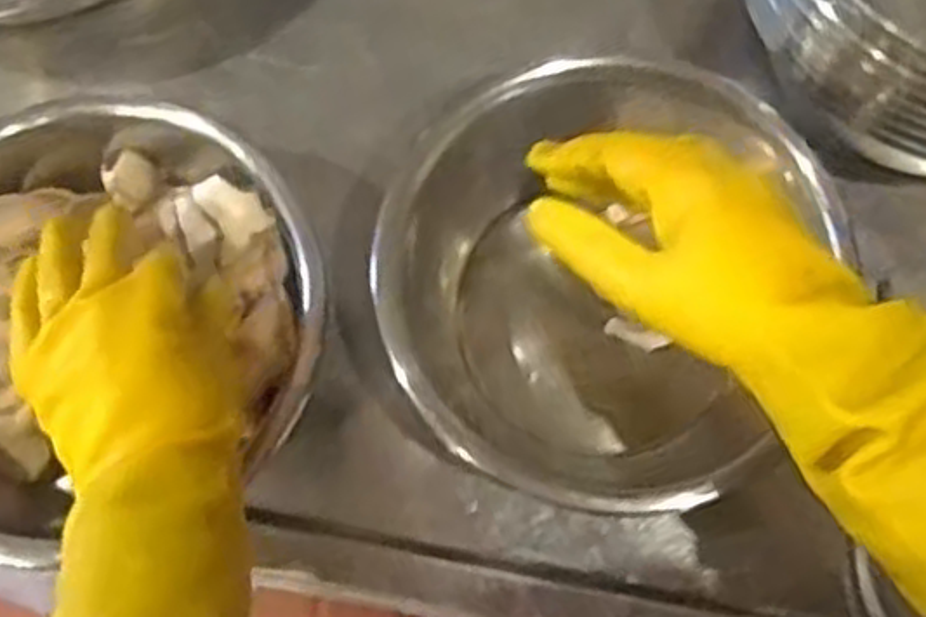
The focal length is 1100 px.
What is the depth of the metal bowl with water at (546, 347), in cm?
59.2
